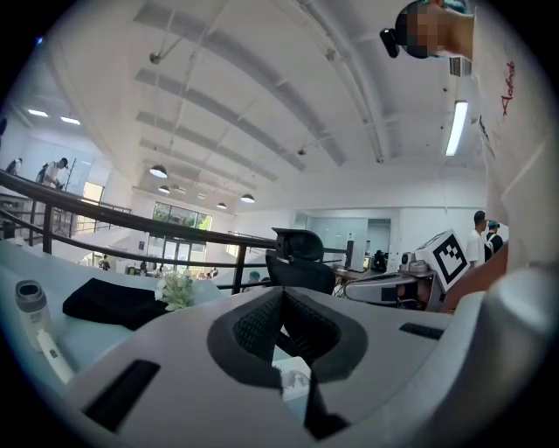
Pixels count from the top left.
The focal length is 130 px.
- Out of the surface at [197, 157] and the surface at [262, 144], which is closer in? Tell me briefly.
- Going with the surface at [262, 144].
- Pick the farther one: the surface at [294, 202] or the surface at [397, 170]. Tell me briefly.
- The surface at [294, 202] is farther.
- Give me the depth of the surface at [364, 136]. Tell me briefly.
- About 8.2 feet from the camera.
- Which is more close to camera, the surface at [241, 245] or the surface at [345, 188]? Tell me briefly.
- The surface at [241, 245], I think.
